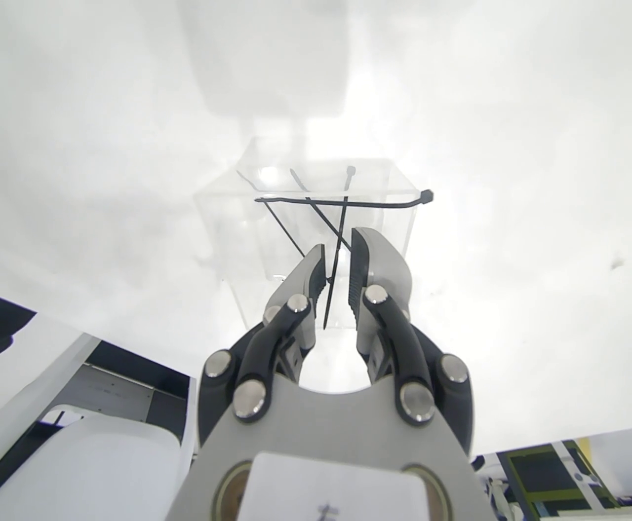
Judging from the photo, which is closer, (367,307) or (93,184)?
(367,307)

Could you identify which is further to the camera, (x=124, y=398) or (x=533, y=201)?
(x=124, y=398)

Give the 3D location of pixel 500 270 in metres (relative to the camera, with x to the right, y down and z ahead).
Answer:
(0.128, 0.021, 0.170)

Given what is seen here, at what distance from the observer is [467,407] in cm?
6.1

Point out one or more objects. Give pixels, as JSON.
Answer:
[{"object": "small clear box", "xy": [399, 231]}]

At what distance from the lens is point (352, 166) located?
125 mm

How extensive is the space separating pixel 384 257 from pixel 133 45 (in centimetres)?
14.4

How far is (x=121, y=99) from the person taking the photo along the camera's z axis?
10.5 centimetres

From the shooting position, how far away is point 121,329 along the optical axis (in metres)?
0.206

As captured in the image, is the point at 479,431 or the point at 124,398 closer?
the point at 479,431

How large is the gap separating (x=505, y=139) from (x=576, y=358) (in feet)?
0.928

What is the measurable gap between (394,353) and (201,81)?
14.0cm

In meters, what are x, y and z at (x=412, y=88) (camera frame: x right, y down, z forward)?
(0.037, -0.074, 0.105)

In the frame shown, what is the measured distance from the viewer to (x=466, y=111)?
0.362 ft

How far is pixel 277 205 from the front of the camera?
137 mm

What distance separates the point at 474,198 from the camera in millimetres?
137

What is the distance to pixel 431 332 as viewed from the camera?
21.5 centimetres

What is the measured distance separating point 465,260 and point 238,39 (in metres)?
0.186
